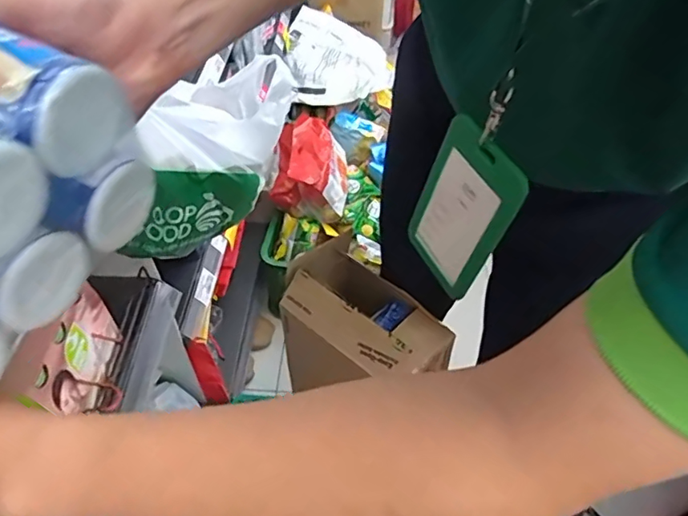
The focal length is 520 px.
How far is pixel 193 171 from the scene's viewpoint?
2.152ft

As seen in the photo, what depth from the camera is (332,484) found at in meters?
0.229

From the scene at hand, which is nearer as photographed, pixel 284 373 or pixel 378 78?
pixel 284 373

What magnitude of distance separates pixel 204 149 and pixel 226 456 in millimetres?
481

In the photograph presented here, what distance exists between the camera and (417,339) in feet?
2.554

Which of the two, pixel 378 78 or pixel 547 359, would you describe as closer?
pixel 547 359

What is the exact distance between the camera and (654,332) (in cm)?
17.9

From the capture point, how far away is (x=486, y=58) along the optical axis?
0.358 meters

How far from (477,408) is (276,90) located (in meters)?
0.581

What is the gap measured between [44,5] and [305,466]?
27.1cm

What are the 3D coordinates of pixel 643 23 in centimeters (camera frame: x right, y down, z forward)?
(15.1, -11.8, 26.3)

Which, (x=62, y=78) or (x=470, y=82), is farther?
(x=470, y=82)

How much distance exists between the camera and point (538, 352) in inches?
9.24

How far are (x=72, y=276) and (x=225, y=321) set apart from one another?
1.035 m

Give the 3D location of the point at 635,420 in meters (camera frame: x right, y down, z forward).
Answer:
(0.109, 0.060, 0.194)

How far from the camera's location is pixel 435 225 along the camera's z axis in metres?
0.352

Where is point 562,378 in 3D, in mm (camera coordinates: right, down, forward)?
(89, 49, 213)

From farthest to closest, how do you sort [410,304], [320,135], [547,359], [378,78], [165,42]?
[378,78] > [320,135] > [410,304] > [165,42] > [547,359]

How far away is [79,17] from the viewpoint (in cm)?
28.8

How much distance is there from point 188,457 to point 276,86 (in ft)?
1.820

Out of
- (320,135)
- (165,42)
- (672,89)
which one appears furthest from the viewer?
(320,135)

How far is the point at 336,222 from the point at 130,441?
1.197m

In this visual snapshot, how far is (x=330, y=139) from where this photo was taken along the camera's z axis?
4.614 feet
